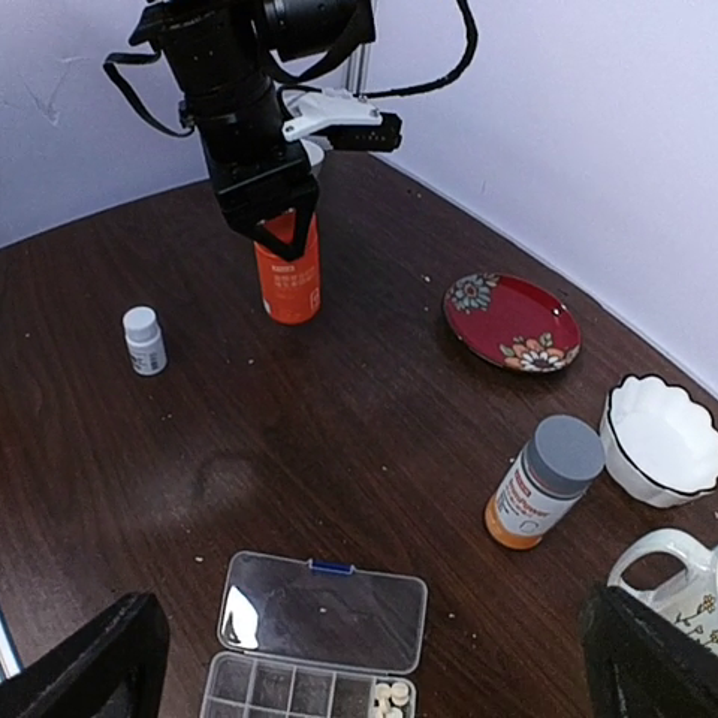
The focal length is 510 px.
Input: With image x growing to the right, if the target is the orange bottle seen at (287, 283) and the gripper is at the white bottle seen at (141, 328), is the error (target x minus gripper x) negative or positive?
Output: Positive
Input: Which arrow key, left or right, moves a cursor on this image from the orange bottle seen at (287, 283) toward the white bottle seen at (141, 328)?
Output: Left
